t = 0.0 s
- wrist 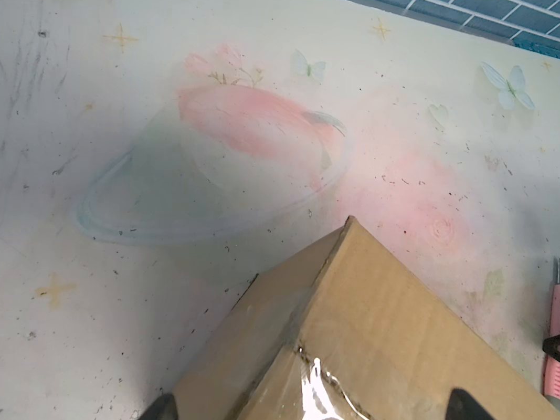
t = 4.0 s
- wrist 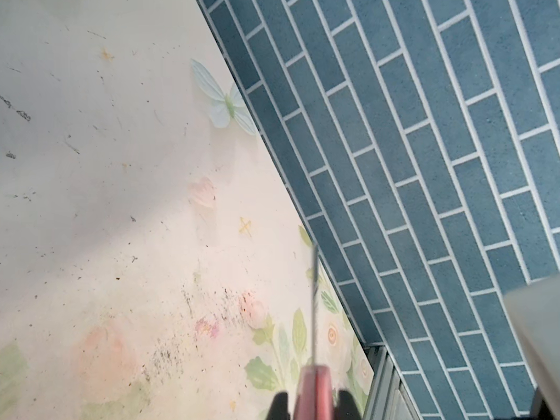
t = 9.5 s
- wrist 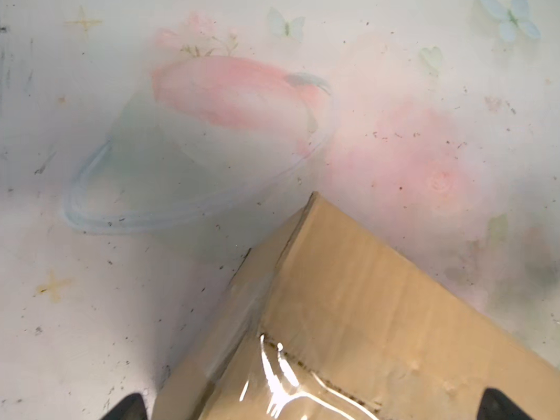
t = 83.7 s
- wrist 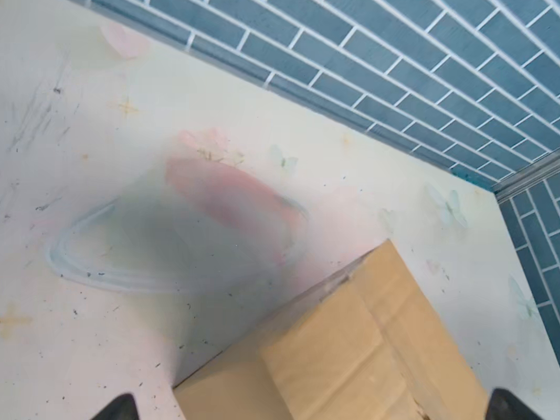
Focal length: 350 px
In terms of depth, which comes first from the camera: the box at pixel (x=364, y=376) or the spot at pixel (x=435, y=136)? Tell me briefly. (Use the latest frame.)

The box at pixel (x=364, y=376) is nearer.

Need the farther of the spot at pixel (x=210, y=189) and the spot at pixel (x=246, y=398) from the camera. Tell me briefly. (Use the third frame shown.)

the spot at pixel (x=210, y=189)

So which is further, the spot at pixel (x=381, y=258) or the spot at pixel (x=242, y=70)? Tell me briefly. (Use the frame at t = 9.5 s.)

The spot at pixel (x=242, y=70) is the more distant one.

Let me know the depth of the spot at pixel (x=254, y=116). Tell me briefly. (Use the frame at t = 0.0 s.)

Roughly 37.3 cm from the viewpoint.

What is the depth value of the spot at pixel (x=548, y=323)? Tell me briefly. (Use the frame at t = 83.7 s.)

The spot at pixel (x=548, y=323) sits about 71.3 cm away.

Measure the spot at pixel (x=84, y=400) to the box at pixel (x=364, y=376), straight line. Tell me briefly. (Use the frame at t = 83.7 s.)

My estimate is 21.0 cm.

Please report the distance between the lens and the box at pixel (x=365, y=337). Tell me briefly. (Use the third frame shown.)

15.5 cm or so.

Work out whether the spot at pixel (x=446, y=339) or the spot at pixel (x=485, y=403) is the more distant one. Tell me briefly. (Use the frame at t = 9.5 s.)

Farther: the spot at pixel (x=446, y=339)

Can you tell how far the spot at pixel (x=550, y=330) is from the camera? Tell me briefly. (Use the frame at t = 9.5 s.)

Approximately 39.2 cm.

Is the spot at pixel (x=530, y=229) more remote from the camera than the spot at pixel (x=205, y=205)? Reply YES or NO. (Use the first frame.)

YES.

